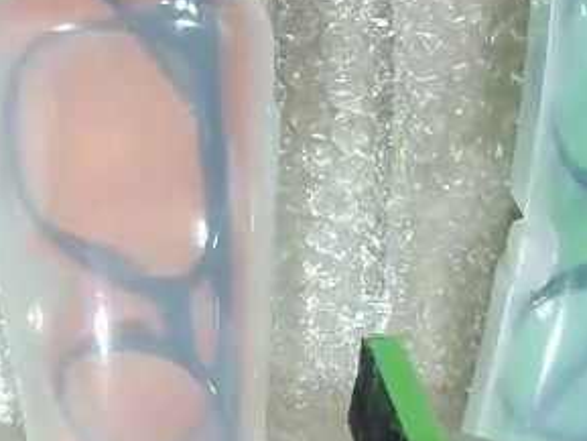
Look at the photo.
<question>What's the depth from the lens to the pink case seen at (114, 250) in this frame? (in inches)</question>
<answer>6.3 inches.</answer>
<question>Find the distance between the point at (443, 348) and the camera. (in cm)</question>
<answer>19.5 centimetres.</answer>
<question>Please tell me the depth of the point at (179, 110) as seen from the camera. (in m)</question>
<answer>0.149 metres.</answer>
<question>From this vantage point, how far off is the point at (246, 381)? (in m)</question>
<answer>0.186 metres.</answer>
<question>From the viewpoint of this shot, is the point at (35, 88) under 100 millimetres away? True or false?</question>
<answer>False.</answer>
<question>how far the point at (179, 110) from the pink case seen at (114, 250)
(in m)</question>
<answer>0.035 metres.</answer>
